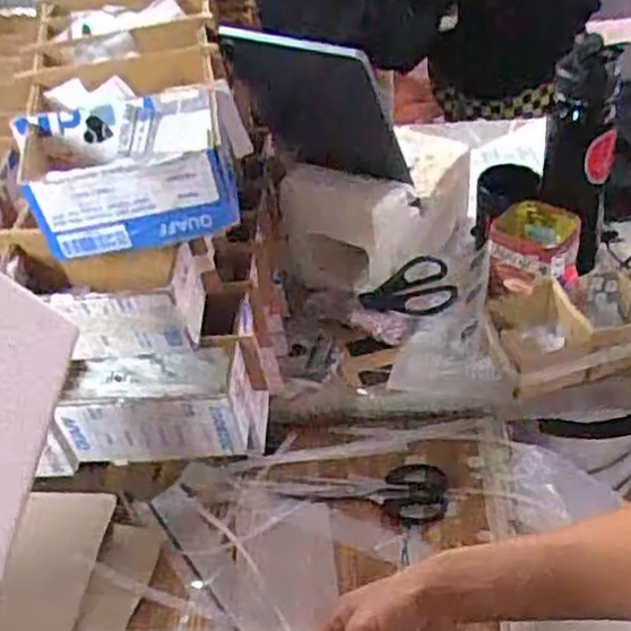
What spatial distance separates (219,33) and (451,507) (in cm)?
51.4

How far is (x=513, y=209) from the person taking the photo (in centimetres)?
94.7

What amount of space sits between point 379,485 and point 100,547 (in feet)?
0.92

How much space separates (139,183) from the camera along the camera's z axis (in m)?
0.65

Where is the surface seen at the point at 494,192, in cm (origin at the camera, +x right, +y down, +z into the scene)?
(22.3, -15.1, 98.9)

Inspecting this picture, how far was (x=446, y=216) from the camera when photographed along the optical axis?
39.69 inches

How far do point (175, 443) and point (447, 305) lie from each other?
39.3 centimetres

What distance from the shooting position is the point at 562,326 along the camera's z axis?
86.8 cm

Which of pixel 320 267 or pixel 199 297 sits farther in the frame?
pixel 320 267

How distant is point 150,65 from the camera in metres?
0.78

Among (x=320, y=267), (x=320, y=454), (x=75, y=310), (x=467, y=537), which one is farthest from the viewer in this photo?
(x=320, y=267)

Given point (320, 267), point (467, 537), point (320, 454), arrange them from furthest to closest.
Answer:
point (320, 267), point (320, 454), point (467, 537)

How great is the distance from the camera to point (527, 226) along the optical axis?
0.95m

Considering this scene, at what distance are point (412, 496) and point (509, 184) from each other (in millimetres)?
427

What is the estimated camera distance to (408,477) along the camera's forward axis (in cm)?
80.6

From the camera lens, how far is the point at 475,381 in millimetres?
861

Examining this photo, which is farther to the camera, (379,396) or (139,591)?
(379,396)

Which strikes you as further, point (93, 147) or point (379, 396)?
point (379, 396)

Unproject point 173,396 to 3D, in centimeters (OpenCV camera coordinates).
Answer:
(-11.9, 7.0, 69.3)

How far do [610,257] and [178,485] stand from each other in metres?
0.61

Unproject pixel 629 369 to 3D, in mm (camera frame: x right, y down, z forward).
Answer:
(342, 57, 831)

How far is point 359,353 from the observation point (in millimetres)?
914

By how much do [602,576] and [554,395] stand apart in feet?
1.29
